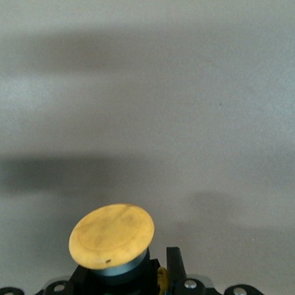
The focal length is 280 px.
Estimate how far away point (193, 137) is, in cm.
23.0
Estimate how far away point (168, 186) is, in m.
0.237
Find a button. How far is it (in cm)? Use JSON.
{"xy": [112, 241], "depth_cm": 12.1}
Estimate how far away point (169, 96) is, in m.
0.229
